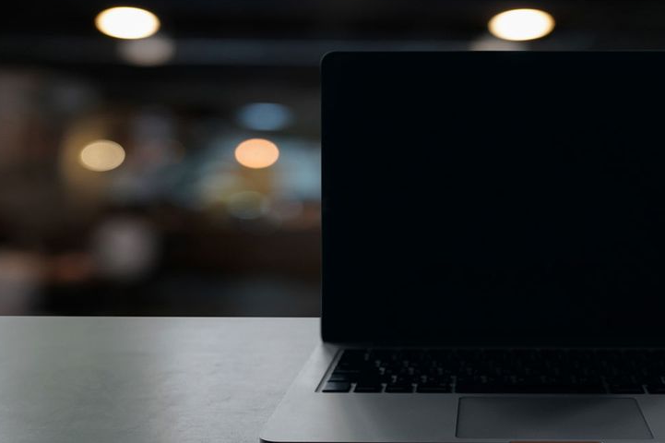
Say which is nearer to the lens: the trackpad located at x=551, y=419 or the screen bezel. That would be the trackpad.
Which one is deeper in the image, the laptop or the black keyboard? The laptop, it's more distant.
what length is the trackpad located at x=551, y=419
Measure in cm. No need to be exact. Somewhere around 10 cm.
Estimate the distance that separates the trackpad located at x=551, y=419 and the black keyboard located at x=540, y=372. Measure in cm. No need to be exact. Best guess: 8 cm.
